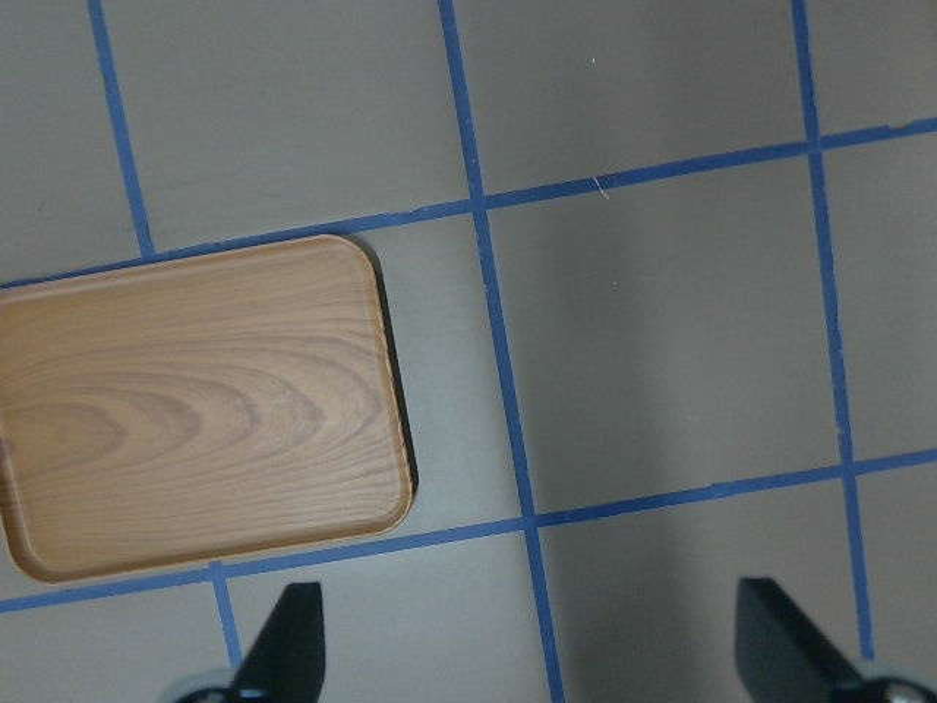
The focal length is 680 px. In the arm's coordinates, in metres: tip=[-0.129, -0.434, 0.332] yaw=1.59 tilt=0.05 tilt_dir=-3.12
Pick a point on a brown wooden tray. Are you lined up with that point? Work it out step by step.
Brown wooden tray: pixel (199, 406)
Going straight down, the gripper lands at: (493, 400)
Offset right in the picture ≈ -0.218 m
Offset up in the picture ≈ 0.000 m
Picture right, in the arm's axes = (cos(yaw), sin(yaw)) = (cos(1.59), sin(1.59)) = (-0.019, 1.000)
Picture up, in the arm's axes = (-sin(yaw), cos(yaw)) = (-1.000, -0.019)
Move = offset right × picture right + offset up × picture up = -0.218 × (-0.019, 1.000) + 0.000 × (-1.000, -0.019) = (0.004, -0.218) m
New position = tip + move = (-0.129, -0.434) + (0.004, -0.218) = (-0.125, -0.652) m
Distance to move = √(0.004² + (-0.218)²) = 0.218 m
Lined up (within 0.02 m)? 0.218 ≥ 0.02, so no
